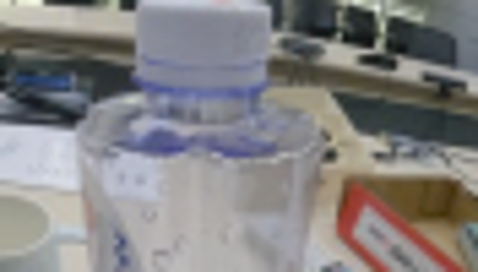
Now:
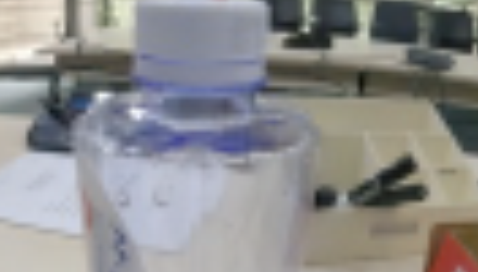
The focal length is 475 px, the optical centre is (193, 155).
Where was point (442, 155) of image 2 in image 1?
[338, 130]
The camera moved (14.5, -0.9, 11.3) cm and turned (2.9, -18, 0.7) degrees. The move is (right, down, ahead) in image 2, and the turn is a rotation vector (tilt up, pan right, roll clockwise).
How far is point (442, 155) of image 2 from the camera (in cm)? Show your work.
In image 1: (338, 130)
Lens distortion: too large to triangulate
Depth ~ 48.0 cm
